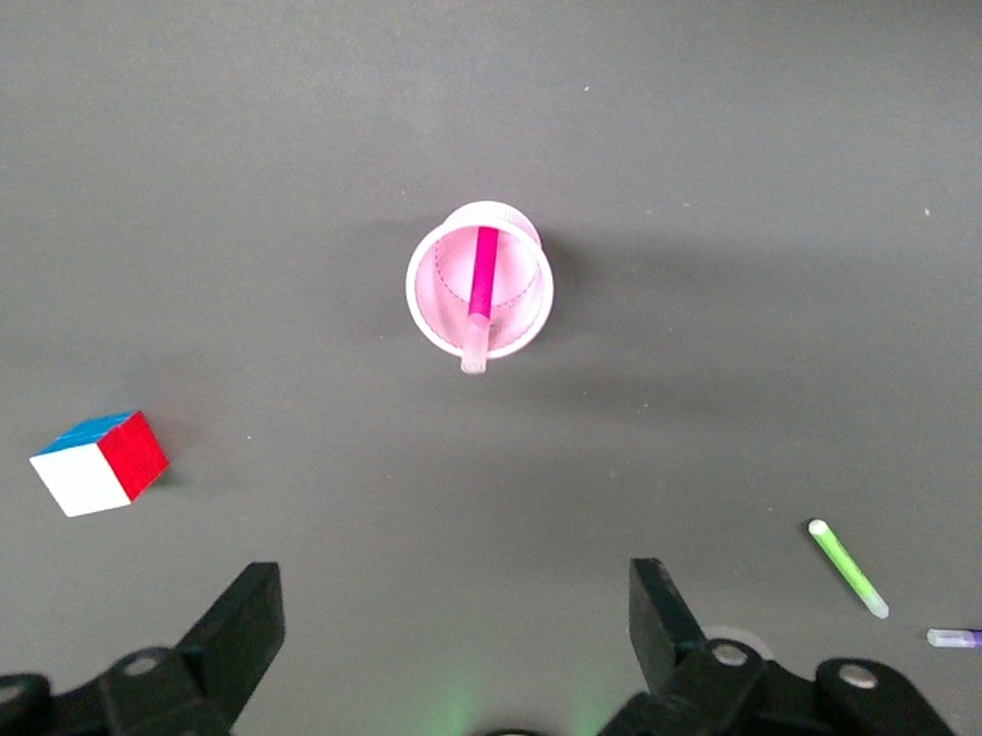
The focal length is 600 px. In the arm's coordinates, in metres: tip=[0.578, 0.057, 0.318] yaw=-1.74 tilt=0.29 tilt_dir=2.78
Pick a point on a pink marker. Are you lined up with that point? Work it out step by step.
Pink marker: at (482, 293)
Spot straight below the gripper: (501, 319)
Offset right in the picture ≈ -0.011 m
Offset up in the picture ≈ 0.023 m
Picture right, in the arm's axes = (cos(yaw), sin(yaw)) = (cos(-1.74), sin(-1.74)) = (-0.168, -0.986)
Picture up, in the arm's axes = (-sin(yaw), cos(yaw)) = (0.986, -0.168)
Move = offset right × picture right + offset up × picture up = -0.011 × (-0.168, -0.986) + 0.023 × (0.986, -0.168) = (0.025, 0.007) m
New position = tip + move = (0.578, 0.057) + (0.025, 0.007) = (0.603, 0.064) m
Distance to move = √(0.025² + 0.007²) = 0.026 m
Lined up (within 0.02 m)? 0.026 ≥ 0.02, so no
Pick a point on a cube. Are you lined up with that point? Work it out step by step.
Cube: at (102, 463)
Spot straight below the gripper: (501, 319)
Offset right in the picture ≈ -0.326 m
Offset up in the picture ≈ -0.117 m
Picture right, in the arm's axes = (cos(yaw), sin(yaw)) = (cos(-1.74), sin(-1.74)) = (-0.168, -0.986)
Picture up, in the arm's axes = (-sin(yaw), cos(yaw)) = (0.986, -0.168)
Move = offset right × picture right + offset up × picture up = -0.326 × (-0.168, -0.986) + (-0.117) × (0.986, -0.168) = (-0.061, 0.341) m
New position = tip + move = (0.578, 0.057) + (-0.061, 0.341) = (0.517, 0.398) m
Distance to move = √((-0.061)² + 0.341²) = 0.346 m
Lined up (within 0.02 m)? 0.346 ≥ 0.02, so no
